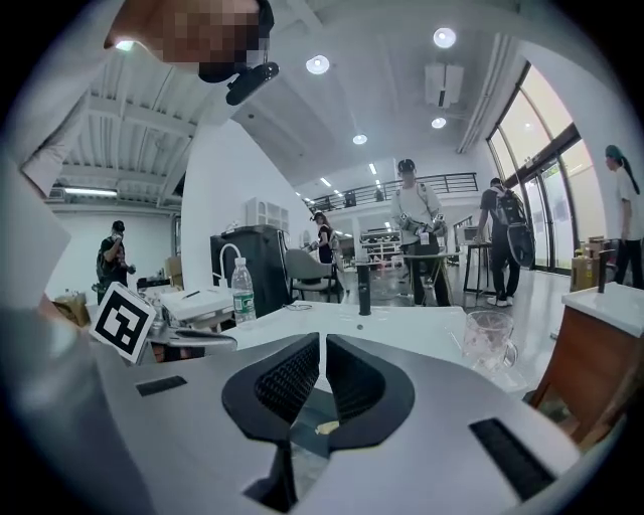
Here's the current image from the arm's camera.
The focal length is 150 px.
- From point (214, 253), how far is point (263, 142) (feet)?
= 17.4
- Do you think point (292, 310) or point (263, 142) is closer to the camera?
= point (292, 310)
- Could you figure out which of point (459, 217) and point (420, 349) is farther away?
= point (459, 217)
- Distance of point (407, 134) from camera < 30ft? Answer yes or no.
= yes
